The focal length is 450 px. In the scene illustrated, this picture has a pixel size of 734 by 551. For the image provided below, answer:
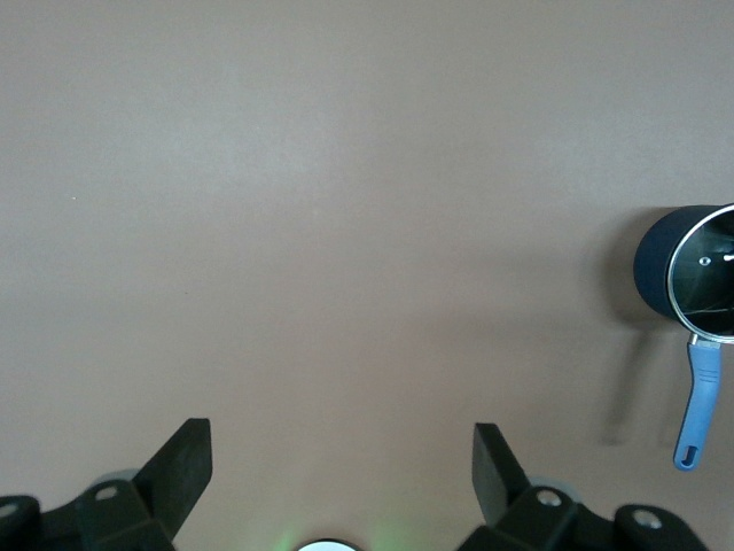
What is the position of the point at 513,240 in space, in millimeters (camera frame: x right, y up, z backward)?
(197, 55, -614)

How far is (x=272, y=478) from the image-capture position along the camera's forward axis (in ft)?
2.278

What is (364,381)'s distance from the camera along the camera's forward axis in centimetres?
65.9

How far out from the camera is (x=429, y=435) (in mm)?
670

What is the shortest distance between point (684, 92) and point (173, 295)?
748 millimetres

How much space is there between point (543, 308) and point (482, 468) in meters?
0.531

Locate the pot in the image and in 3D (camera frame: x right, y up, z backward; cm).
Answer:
(658, 271), at (35.7, 1.1, -54.5)

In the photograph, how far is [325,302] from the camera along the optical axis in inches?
25.24

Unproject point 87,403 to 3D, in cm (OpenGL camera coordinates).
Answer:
(-44.0, -19.1, -68.6)

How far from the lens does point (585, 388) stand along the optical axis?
647mm

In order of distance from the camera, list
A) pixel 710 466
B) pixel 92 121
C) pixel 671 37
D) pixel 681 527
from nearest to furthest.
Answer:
pixel 681 527, pixel 671 37, pixel 92 121, pixel 710 466

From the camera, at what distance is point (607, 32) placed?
1.848ft

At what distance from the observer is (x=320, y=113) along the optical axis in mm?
595

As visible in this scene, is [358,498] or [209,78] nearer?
[209,78]

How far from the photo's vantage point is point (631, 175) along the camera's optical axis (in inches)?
23.31

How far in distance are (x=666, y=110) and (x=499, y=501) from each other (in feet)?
2.104

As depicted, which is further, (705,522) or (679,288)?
(705,522)

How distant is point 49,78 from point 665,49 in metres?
0.816
